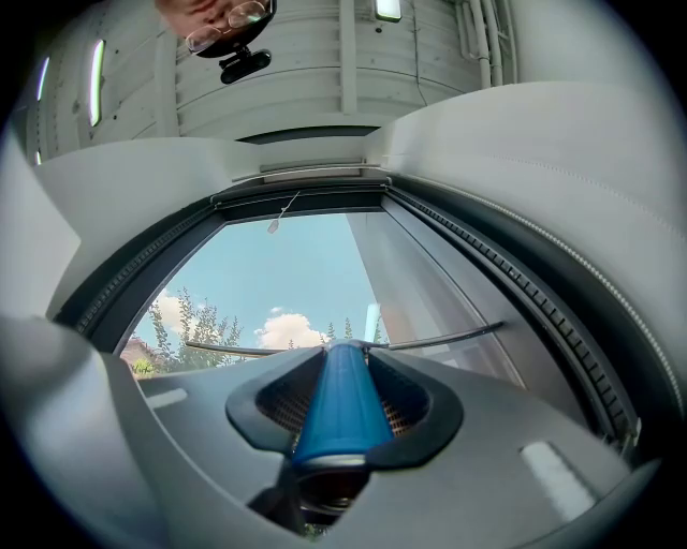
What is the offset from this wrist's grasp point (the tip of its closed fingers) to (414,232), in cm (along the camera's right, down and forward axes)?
(17.3, -14.7, 27.3)

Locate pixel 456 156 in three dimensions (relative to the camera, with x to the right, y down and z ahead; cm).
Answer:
(24.3, -25.4, 27.7)

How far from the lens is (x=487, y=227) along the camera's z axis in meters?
0.214

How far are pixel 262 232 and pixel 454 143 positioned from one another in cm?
61.0

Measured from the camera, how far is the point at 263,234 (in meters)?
0.504

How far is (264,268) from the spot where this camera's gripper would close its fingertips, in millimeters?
336

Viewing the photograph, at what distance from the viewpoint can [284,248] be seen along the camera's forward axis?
441mm

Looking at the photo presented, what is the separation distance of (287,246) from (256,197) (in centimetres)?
25.2

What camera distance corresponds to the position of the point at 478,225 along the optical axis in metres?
0.233

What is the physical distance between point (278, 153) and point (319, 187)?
0.825m

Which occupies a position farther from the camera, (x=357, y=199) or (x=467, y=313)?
(x=357, y=199)

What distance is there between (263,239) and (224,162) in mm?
518

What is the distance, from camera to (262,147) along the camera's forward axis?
931 mm

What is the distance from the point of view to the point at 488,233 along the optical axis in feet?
0.696

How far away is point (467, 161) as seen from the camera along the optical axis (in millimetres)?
253

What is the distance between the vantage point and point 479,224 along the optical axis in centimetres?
23.1

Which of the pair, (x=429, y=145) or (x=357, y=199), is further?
(x=357, y=199)

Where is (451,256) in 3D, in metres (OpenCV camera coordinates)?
(0.183, -0.023, 0.259)

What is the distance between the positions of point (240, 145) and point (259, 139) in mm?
468

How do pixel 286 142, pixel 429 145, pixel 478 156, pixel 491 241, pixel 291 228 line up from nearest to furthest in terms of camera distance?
pixel 491 241
pixel 478 156
pixel 429 145
pixel 291 228
pixel 286 142

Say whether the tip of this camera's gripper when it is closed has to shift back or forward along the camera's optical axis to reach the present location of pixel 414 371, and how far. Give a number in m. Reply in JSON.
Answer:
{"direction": "back", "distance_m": 0.038}

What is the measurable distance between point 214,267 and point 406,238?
537 mm

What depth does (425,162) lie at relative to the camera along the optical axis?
397 millimetres

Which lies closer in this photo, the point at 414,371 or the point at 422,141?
the point at 414,371

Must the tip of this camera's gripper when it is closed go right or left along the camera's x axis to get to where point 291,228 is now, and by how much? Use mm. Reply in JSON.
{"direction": "left", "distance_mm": 187}

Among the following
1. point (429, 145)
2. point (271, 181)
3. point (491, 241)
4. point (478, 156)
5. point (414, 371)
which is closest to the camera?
point (414, 371)

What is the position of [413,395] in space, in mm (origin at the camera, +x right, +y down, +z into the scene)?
(31, 59, 62)
